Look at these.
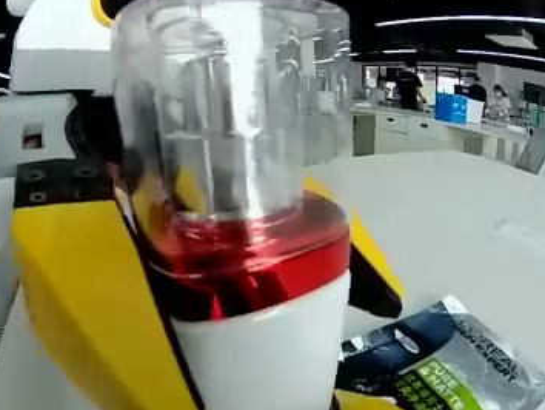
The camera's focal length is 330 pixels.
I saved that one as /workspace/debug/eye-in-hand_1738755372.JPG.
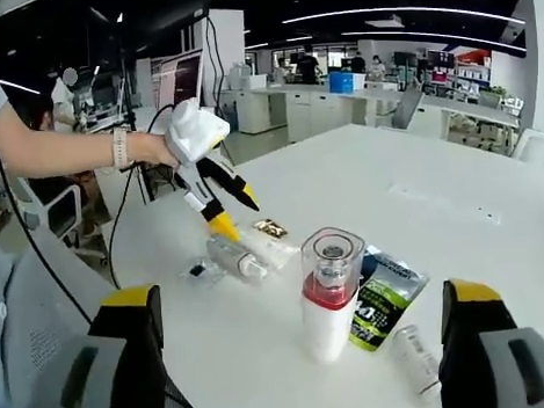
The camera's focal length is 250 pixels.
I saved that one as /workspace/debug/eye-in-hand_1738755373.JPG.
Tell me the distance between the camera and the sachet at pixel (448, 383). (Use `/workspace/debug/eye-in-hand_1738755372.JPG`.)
14.7 centimetres

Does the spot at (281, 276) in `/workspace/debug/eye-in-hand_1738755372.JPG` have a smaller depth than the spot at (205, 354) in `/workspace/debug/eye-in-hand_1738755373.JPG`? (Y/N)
Y

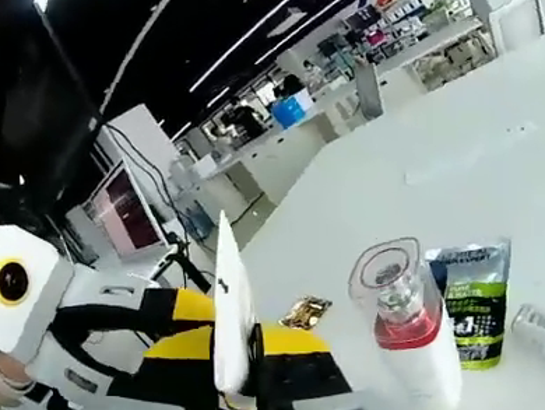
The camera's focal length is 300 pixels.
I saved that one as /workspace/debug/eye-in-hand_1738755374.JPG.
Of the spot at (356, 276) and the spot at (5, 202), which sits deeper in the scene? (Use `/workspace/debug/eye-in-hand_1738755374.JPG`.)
The spot at (5, 202)

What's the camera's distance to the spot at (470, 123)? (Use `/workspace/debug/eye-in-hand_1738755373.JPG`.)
311.0 centimetres

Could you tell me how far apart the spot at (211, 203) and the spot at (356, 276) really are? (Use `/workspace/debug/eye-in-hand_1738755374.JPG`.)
394.9 centimetres

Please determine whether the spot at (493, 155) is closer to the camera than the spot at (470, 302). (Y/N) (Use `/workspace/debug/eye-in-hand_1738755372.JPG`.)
N

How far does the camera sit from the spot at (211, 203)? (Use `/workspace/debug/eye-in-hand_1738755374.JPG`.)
399.4 centimetres

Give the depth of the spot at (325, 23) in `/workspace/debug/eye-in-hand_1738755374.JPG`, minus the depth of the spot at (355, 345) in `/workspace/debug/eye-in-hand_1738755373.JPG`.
455.2 centimetres

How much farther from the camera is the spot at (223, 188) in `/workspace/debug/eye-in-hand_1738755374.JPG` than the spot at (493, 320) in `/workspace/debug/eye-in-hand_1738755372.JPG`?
379.7 centimetres

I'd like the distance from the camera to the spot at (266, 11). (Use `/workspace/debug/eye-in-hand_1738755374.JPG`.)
413.6 centimetres

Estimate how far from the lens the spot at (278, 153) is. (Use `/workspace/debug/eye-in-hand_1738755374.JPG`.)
303.7 centimetres

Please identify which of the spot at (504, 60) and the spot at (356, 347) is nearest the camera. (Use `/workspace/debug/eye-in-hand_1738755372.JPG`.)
The spot at (356, 347)

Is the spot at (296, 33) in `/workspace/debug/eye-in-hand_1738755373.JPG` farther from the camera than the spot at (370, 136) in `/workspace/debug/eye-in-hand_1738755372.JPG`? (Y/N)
Y

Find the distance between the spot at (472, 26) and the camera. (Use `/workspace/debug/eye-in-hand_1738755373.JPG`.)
275.2 centimetres

